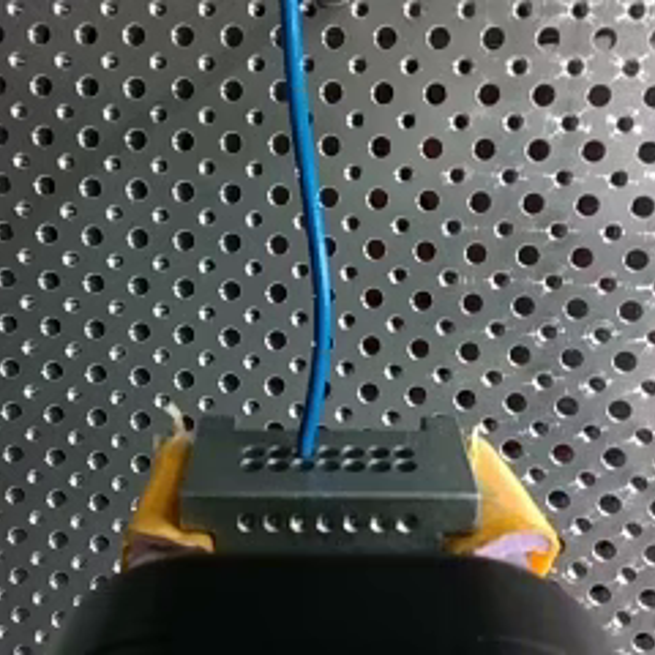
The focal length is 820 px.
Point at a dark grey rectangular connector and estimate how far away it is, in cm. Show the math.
Pixel: (380, 498)
Edge pixels: (184, 485), (476, 485)
Apparent span = 476 − 184 = 292 px
Real span ≈ 4.0 cm
Distance from the camera = focal length × real span ÷ apparent span = 820 × 4.0 ÷ 292 = 11.2 cm
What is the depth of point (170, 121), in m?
0.333
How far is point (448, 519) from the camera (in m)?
0.111
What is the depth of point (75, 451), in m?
0.369
